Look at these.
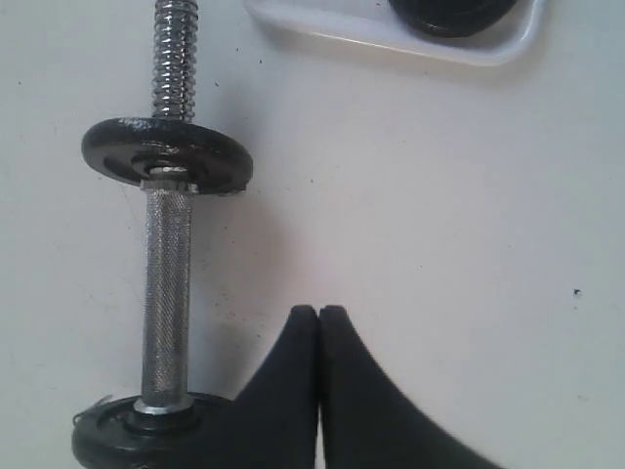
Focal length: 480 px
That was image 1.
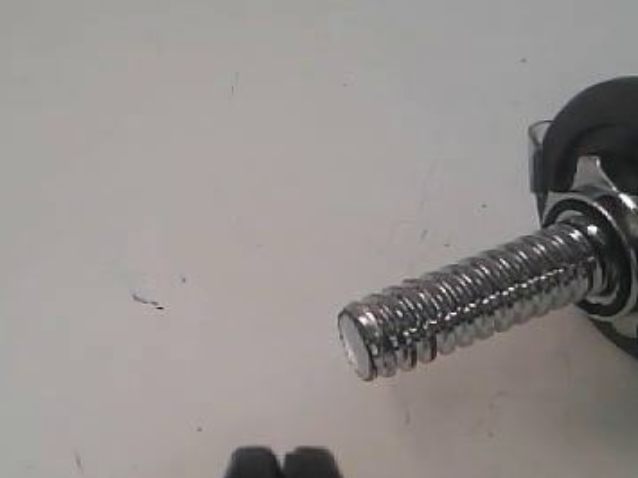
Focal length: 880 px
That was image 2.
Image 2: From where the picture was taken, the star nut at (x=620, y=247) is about 0.254 m away.
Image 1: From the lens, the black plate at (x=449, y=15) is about 0.300 m away.
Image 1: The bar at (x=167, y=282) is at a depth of 0.263 m.
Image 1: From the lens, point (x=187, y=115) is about 0.275 m away.
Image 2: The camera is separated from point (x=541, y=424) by 0.273 m.
